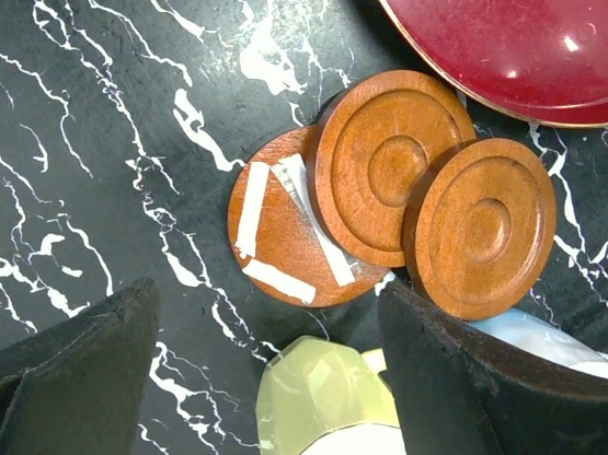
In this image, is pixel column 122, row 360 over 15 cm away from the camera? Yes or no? No.
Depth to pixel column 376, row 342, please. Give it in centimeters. 31.9 cm.
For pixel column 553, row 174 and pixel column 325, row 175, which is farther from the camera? Pixel column 553, row 174.
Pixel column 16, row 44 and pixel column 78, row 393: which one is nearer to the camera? Pixel column 78, row 393.
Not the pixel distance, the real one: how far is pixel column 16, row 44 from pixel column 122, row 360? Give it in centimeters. 20.9 cm.
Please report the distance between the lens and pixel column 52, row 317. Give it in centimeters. 27.3 cm.
